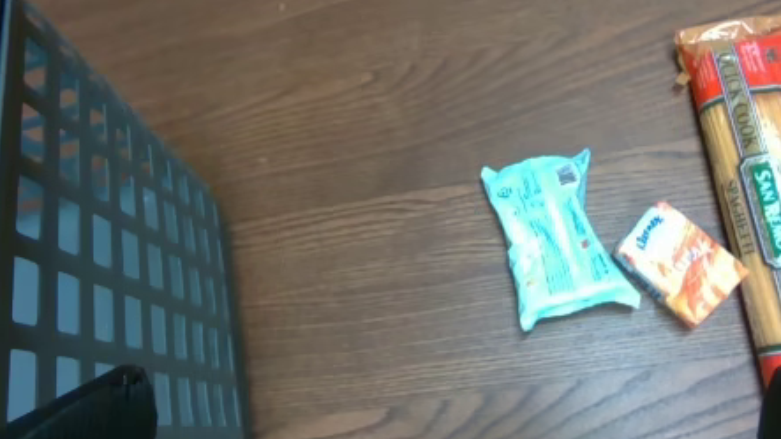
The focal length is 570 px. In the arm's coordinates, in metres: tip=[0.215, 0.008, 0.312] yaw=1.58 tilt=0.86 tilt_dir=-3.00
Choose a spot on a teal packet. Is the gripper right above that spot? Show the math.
Teal packet: pixel (570, 279)
Where the gripper would land: (513, 422)
Offset right in the picture: about 0.043 m
Offset up in the picture: about 0.092 m
Picture right, in the arm's axes = (cos(yaw), sin(yaw)) = (cos(1.58), sin(1.58)) = (-0.009, 1.000)
Picture up, in the arm's axes = (-sin(yaw), cos(yaw)) = (-1.000, -0.009)
Move = offset right * picture right + offset up * picture up = 0.043 * (-0.009, 1.000) + 0.092 * (-1.000, -0.009) = (-0.092, 0.042) m
Target = tip + move = (0.215, 0.008) + (-0.092, 0.042) = (0.123, 0.050) m
Length of the move = sqrt((-0.092)^2 + 0.042^2) = 0.101 m
Lined up (within 0.02 m)? 0.101 >= 0.02, so no
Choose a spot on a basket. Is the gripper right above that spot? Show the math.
Basket: pixel (55, 256)
Where the gripper would land: (513, 422)
Offset right in the picture: about -0.179 m
Offset up in the picture: about 0.059 m
Picture right, in the arm's axes = (cos(yaw), sin(yaw)) = (cos(1.58), sin(1.58)) = (-0.009, 1.000)
Picture up, in the arm's axes = (-sin(yaw), cos(yaw)) = (-1.000, -0.009)
Move = offset right * picture right + offset up * picture up = -0.179 * (-0.009, 1.000) + 0.059 * (-1.000, -0.009) = (-0.057, -0.180) m
Target = tip + move = (0.215, 0.008) + (-0.057, -0.180) = (0.158, -0.172) m
Length of the move = sqrt((-0.057)^2 + (-0.180)^2) = 0.189 m
Lined up (within 0.02 m)? 0.189 >= 0.02, so no
